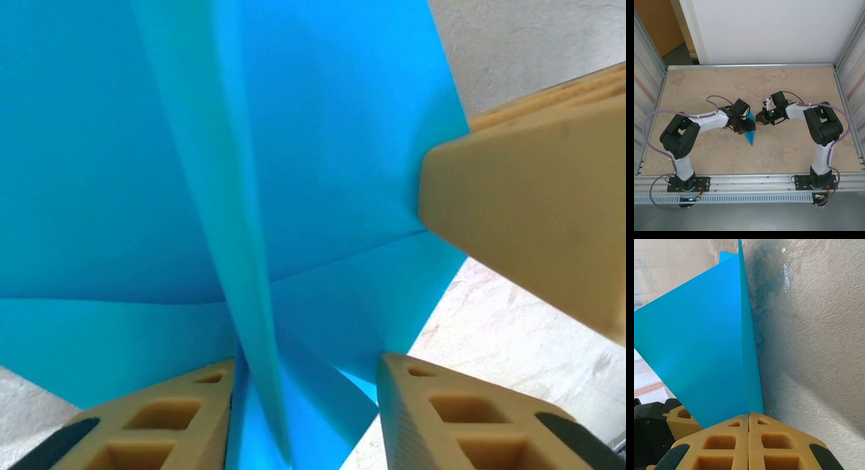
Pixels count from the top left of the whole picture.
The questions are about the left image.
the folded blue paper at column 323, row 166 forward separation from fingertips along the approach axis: 0.4 in
